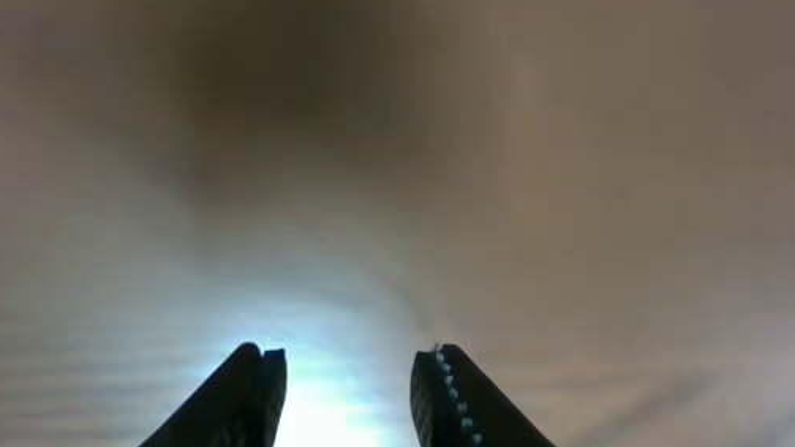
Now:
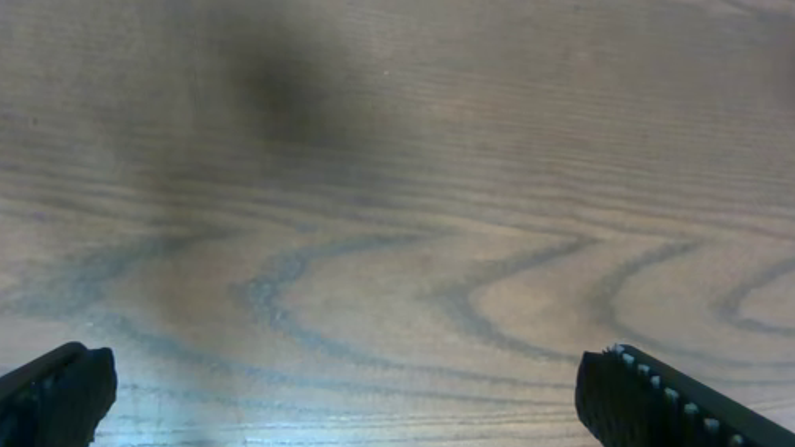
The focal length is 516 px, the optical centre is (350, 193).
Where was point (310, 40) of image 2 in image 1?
out of view
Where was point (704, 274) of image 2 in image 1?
[710, 426]
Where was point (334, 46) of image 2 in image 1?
[33, 158]
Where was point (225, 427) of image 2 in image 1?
out of view
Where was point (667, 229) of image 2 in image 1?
[657, 369]
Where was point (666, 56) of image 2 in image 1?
[688, 56]
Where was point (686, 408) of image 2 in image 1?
on the gripper
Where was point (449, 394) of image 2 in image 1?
out of view
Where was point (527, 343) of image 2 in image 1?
out of view
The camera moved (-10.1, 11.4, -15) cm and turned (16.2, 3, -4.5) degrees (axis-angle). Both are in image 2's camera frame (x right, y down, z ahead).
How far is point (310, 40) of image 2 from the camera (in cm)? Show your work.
In image 1: out of view, so can't triangulate
Depth by eye ~ 30.3 cm
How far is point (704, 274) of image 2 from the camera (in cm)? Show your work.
In image 1: (710, 426)
Lens distortion: small
Without the rotation = (710, 426) rotated by (-16.2, -3, 4.5) degrees = (710, 653)
Parallax in y = 653 - 274 = 379 px
Pixels from centre = 653 - 193 = 460 px
Depth = (focal length * move down - pixels from centre * move ahead) / parallax = (516 * 11.4 - 460 * (-15)) / 379 = (5882.4 - (-6900)) / 379 = 12782.4 / 379 = 33.7 cm
